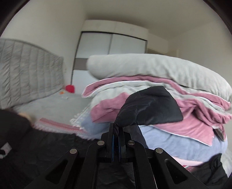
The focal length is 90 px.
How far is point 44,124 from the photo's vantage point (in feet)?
1.518

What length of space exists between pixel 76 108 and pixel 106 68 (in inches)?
23.85

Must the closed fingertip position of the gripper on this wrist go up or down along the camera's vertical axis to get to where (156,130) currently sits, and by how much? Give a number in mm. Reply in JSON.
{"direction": "down", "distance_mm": 109}

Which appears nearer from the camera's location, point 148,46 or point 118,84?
point 118,84

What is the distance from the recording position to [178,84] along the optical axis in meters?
0.352

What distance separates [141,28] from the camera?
6.473 feet

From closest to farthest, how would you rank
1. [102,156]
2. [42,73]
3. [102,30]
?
[102,156], [42,73], [102,30]

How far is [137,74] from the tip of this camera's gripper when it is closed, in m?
0.344

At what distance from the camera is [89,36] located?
193.8cm

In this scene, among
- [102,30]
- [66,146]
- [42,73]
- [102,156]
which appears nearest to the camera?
[102,156]

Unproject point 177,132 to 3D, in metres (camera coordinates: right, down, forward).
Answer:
(0.288, 0.145, 0.328)

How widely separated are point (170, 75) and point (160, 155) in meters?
0.393

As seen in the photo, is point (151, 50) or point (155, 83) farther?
point (151, 50)

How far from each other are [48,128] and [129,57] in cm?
65.6

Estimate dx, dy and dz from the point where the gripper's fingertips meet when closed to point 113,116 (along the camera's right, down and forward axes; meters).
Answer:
(-0.011, 0.037, 0.294)

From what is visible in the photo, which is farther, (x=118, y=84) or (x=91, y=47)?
(x=91, y=47)

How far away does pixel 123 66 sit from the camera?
41.0 centimetres

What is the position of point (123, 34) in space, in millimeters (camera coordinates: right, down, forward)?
(202, -1880, 2020)

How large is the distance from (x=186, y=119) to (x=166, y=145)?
15.8cm

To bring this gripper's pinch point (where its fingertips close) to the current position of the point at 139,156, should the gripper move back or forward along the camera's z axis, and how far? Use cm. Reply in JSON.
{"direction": "back", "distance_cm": 6.8}

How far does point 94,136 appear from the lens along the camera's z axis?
0.474 meters

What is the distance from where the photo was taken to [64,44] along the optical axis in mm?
1400

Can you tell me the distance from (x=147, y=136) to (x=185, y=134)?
0.656 feet

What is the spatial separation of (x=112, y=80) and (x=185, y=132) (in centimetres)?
46.1

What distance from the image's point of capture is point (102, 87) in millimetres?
475

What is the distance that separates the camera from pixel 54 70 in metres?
1.167

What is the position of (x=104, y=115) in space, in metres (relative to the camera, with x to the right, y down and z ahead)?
(-0.054, 0.071, 0.426)
